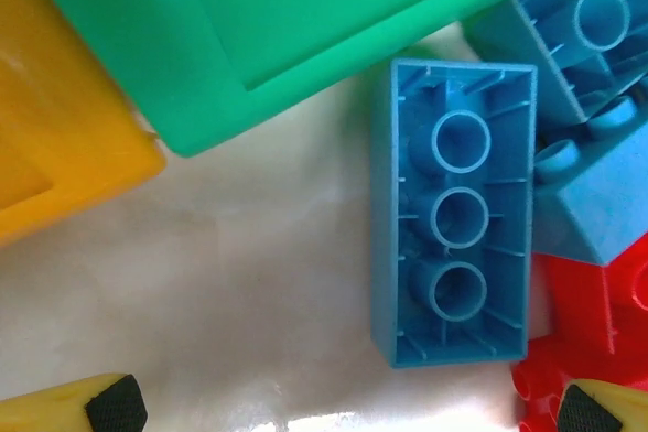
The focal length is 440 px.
Q: In a swap of the blue brick at pixel (454,129) and the red lego at pixel (615,309), is the blue brick at pixel (454,129)'s trip across the image toward the left or right?
A: right
Q: Would denying that the red lego at pixel (615,309) is to the left of the long lime green brick at pixel (214,52) be a mistake?
A: no
Q: If they were matching objects, which would take up fewer pixels in this wrist-camera shot, the long lime green brick at pixel (214,52) or the red lego at pixel (615,309)?
A: the red lego
Q: Which side of the blue brick at pixel (454,129) needs a block so the long lime green brick at pixel (214,52) can't slide sideways into it, left or right, from the camera's view?
A: left
Q: First claim: the red lego at pixel (615,309) is closer to the camera than the long lime green brick at pixel (214,52). Second claim: the long lime green brick at pixel (214,52) is closer to the camera than the red lego at pixel (615,309). Which should be accepted, the first claim or the second claim?
A: the second claim
